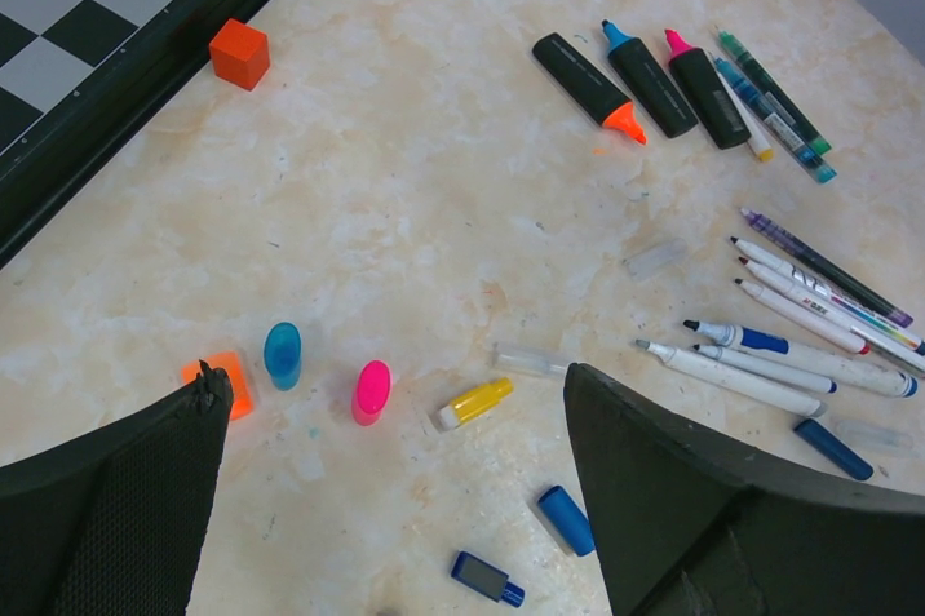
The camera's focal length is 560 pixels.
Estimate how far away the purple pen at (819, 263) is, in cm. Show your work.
Actual size ≈ 12.0 cm
Opposite edges: (740, 209), (907, 324)
Size in pixels = sqrt((907 - 740)^2 + (324 - 209)^2) = 203 px
Distance from the camera = focal length * actual size / size in pixels = 560 * 12.0 / 203 = 33.1 cm
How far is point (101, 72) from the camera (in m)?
0.289
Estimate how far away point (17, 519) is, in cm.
6.6
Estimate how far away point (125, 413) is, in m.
0.267
